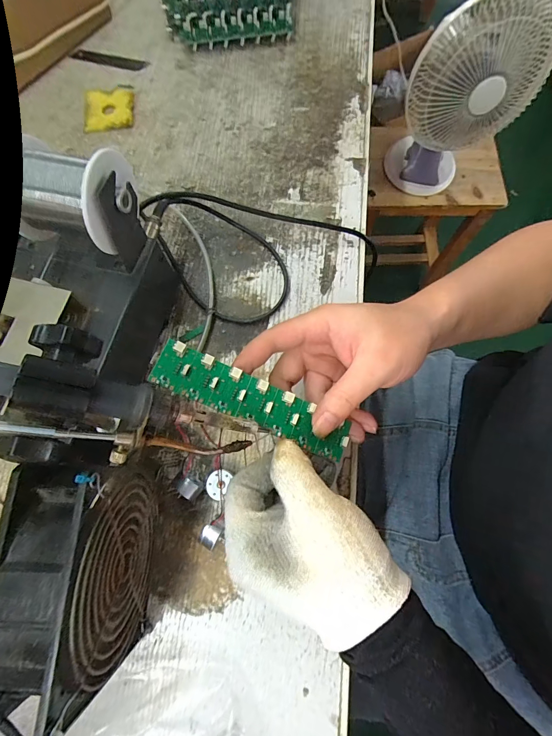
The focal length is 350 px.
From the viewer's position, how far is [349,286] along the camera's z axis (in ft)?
1.113

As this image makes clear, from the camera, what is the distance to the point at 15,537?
175mm

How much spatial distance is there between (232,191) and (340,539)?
1.154 ft

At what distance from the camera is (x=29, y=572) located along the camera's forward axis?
16.5 cm

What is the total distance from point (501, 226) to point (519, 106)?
2.442ft

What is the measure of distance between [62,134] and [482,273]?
47.5cm

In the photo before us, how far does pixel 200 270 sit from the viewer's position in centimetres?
35.0

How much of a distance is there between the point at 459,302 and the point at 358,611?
219mm

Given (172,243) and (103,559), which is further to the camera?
(172,243)

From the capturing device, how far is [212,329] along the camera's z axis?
332 mm

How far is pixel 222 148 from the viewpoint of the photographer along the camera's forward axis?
15.41 inches

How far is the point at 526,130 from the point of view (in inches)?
44.26

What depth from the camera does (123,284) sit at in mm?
268

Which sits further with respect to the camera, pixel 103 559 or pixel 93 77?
pixel 93 77

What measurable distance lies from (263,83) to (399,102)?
2.434ft

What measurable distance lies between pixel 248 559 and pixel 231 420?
0.248ft

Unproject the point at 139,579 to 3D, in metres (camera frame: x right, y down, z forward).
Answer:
(-0.094, 0.146, 0.240)

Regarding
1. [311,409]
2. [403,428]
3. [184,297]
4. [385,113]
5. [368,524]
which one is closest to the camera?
[368,524]

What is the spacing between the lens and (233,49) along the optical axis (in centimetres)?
42.9

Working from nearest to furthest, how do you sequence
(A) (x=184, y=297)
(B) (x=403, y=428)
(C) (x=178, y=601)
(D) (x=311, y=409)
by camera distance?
(D) (x=311, y=409) → (C) (x=178, y=601) → (A) (x=184, y=297) → (B) (x=403, y=428)

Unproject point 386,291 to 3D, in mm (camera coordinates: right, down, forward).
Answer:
(332, -231, 1054)

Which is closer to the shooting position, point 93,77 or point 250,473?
point 250,473

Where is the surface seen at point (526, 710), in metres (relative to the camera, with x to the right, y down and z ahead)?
(0.231, 0.315, 0.322)
